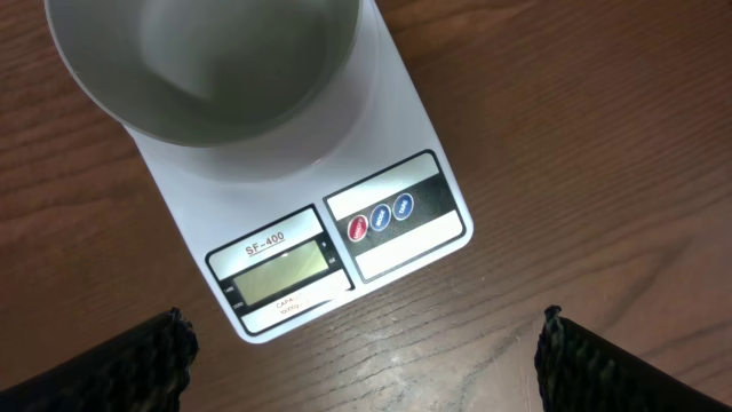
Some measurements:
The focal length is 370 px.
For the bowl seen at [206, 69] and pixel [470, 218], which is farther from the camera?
pixel [470, 218]
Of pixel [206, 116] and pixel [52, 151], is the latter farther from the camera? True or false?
true
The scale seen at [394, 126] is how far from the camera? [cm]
roughly 20.6 cm
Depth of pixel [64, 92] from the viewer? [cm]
roughly 21.9 cm
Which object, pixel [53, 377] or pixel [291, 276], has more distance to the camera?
pixel [291, 276]
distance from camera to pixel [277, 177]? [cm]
roughly 19.5 cm
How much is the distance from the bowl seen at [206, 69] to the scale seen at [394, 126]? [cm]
roughly 10.0 cm
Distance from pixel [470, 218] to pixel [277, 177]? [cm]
roughly 11.2 cm
